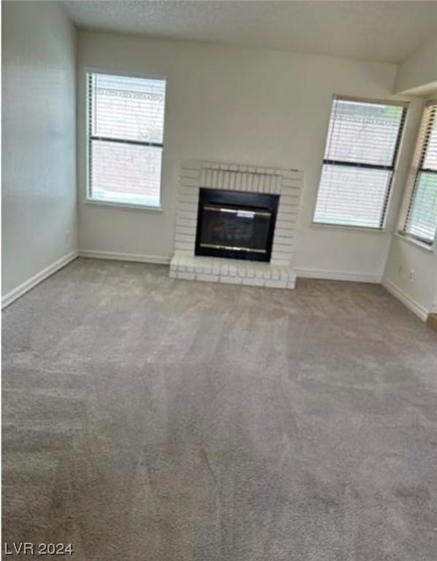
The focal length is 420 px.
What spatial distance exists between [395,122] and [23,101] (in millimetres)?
3791

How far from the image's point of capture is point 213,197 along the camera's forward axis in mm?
4848

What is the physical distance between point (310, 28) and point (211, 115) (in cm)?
128

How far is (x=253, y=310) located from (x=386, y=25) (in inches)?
112

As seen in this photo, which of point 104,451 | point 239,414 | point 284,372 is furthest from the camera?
point 284,372

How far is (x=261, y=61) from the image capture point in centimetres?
449

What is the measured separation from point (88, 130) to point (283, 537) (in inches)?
173

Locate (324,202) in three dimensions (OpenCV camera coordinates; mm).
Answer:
(1234, -910, 4961)

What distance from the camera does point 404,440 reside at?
2271 mm

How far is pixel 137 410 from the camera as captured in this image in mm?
2268

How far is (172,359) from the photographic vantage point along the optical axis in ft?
9.41

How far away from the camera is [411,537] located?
1.68 meters

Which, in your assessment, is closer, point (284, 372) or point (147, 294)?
point (284, 372)

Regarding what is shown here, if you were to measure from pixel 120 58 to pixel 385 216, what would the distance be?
3438mm

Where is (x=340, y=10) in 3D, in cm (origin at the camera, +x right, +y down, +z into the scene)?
(105, -232, 364)

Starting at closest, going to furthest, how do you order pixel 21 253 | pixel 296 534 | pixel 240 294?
1. pixel 296 534
2. pixel 21 253
3. pixel 240 294

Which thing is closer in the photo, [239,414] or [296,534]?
[296,534]

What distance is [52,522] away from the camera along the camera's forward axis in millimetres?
1581

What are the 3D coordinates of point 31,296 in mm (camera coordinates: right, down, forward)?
(-1610, 142, 3660)

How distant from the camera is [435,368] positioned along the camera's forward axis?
3125mm

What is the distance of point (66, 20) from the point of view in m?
4.09

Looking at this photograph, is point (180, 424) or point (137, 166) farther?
point (137, 166)

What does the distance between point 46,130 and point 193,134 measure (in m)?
1.55
